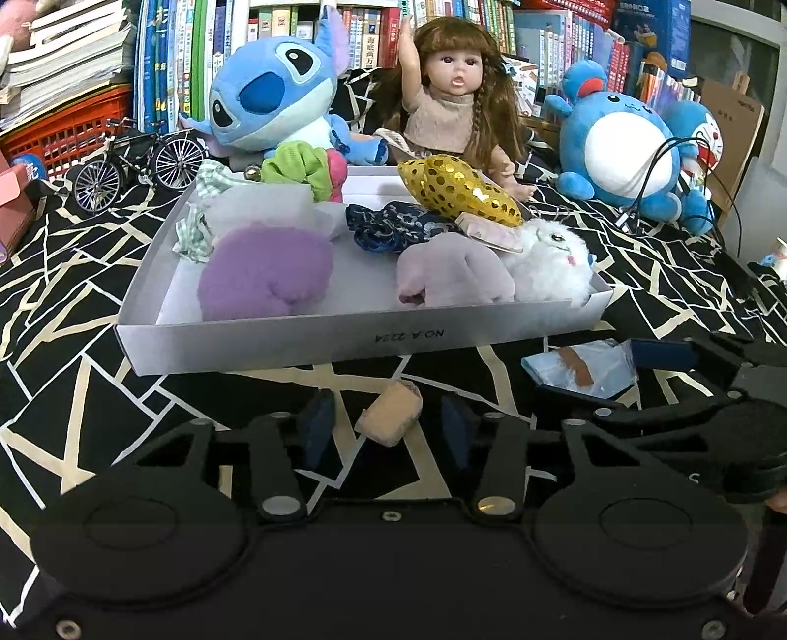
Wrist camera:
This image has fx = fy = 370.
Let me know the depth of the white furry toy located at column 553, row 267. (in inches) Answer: 8.8 inches.
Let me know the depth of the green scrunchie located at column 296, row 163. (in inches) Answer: 10.4 inches.
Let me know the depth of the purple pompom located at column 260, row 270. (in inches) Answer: 7.3 inches.
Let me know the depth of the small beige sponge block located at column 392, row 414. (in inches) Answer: 6.3 inches.
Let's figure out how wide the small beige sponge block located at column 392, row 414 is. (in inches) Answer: 0.8 inches.
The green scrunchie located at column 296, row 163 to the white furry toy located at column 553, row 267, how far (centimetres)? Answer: 20.4 centimetres.
